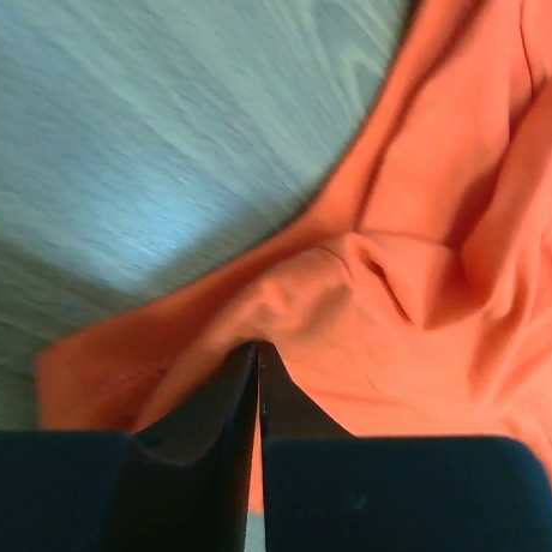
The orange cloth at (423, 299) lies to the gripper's right.
